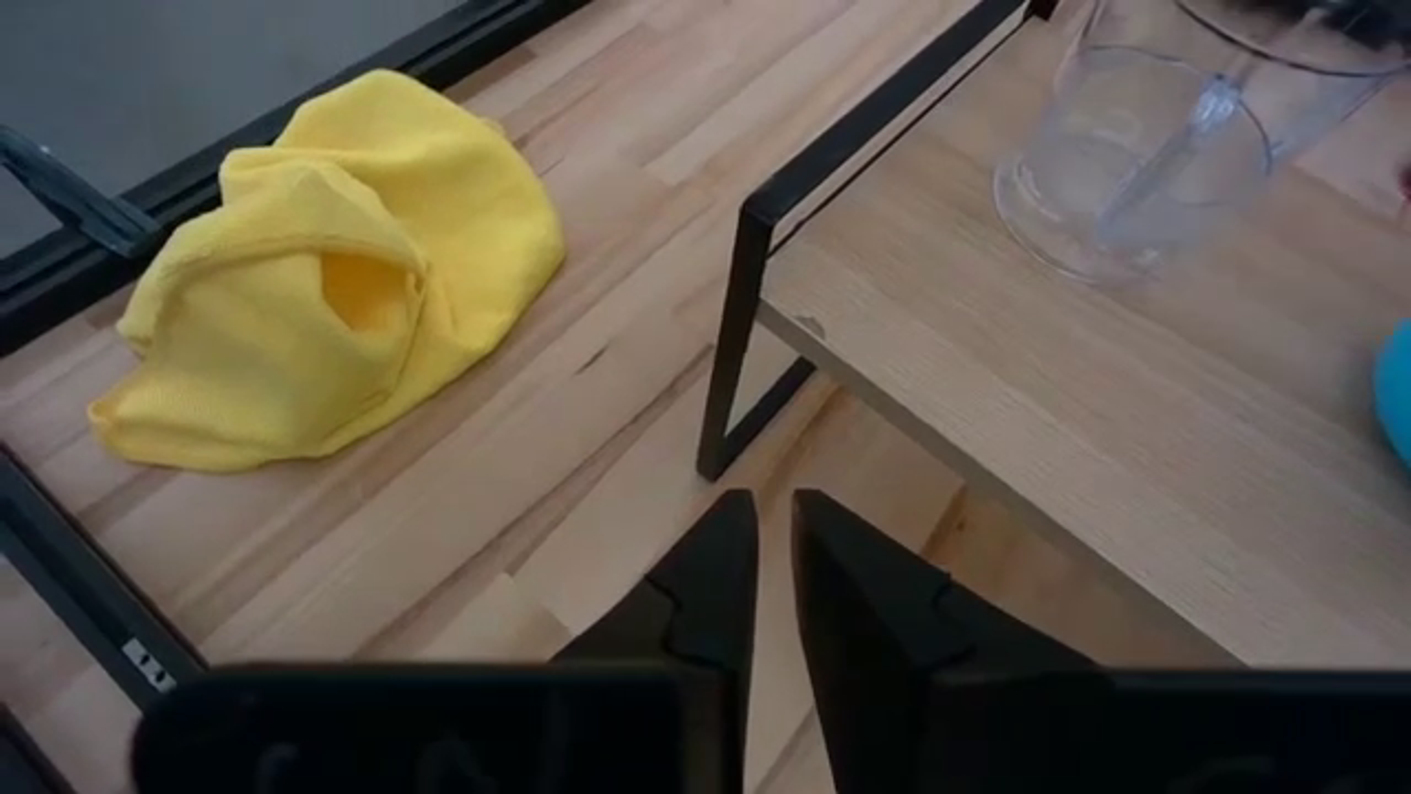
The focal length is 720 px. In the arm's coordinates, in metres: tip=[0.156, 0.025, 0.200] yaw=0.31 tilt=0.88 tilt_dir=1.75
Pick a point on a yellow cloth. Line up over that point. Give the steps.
Yellow cloth: at (325, 296)
Going straight down, the gripper lands at: (649, 710)
Offset right in the image ≈ -0.148 m
Offset up in the image ≈ 0.147 m
Image right, in the arm's axes = (cos(yaw), sin(yaw)) = (cos(0.31), sin(0.31)) = (0.952, 0.305)
Image up, in the arm's axes = (-sin(yaw), cos(yaw)) = (-0.305, 0.952)
Move = offset right × image right + offset up × image up = -0.148 × (0.952, 0.305) + 0.147 × (-0.305, 0.952) = (-0.186, 0.095) m
Goal = tip + move = (0.156, 0.025) + (-0.186, 0.095) = (-0.030, 0.120) m
Length of the move = √((-0.186)² + 0.095²) = 0.209 m
Lined up before moving (within 0.02 m)? 0.209 ≥ 0.02, so no
